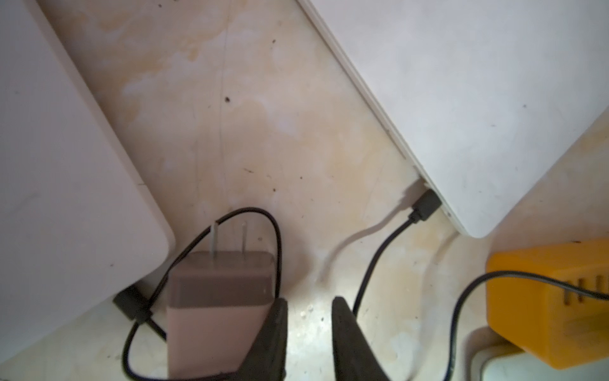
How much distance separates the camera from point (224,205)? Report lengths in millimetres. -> approximately 107 mm
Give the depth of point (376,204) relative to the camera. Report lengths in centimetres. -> approximately 12.1 cm
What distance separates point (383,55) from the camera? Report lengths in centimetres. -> approximately 10.8 cm
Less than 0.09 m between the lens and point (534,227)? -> nope
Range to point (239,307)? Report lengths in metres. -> approximately 0.081 m
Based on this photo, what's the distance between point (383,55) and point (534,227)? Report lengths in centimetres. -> approximately 14.4 cm
